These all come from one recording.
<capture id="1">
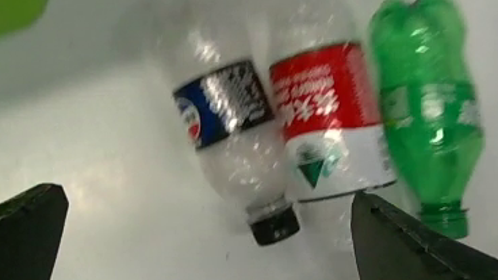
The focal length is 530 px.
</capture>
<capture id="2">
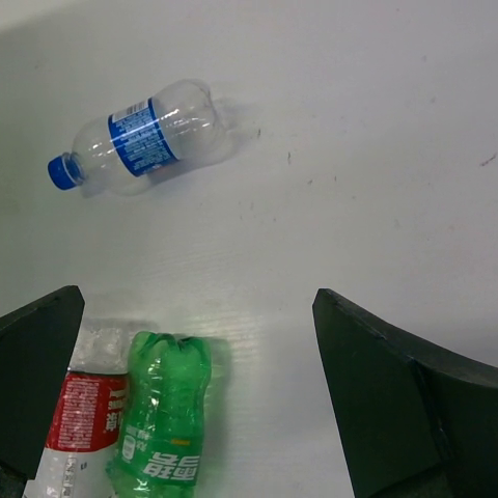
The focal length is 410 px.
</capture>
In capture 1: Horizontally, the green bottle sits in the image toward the right.
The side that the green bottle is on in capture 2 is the left.
